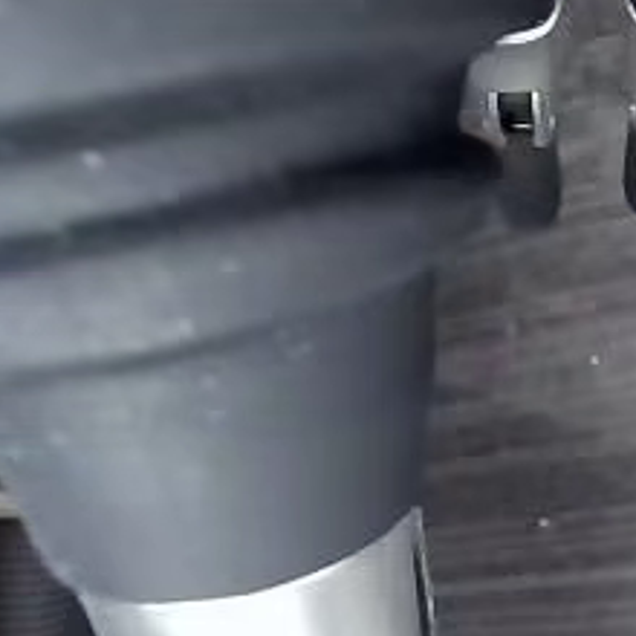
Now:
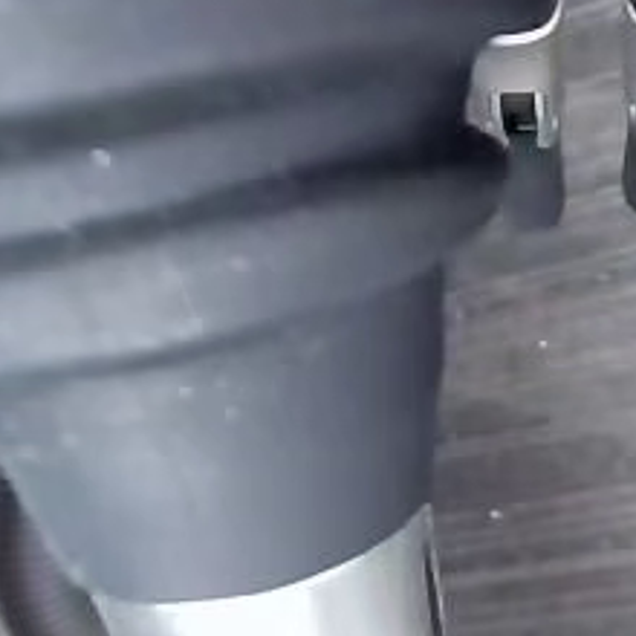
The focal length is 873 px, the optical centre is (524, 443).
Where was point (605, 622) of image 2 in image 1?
out of view
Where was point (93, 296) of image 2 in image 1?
moved
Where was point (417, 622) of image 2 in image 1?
on the gripper
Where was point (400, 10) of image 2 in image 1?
on the gripper
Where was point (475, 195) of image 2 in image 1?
on the gripper
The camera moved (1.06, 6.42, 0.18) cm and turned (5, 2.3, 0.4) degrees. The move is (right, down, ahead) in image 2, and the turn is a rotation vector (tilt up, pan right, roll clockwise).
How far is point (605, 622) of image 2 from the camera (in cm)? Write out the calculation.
In image 1: out of view, so can't triangulate
Estimated depth ≈ 64.0 cm
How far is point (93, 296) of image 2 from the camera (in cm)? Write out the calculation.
In image 1: it moved, so can't triangulate
Estimated depth ≈ 4.7 cm
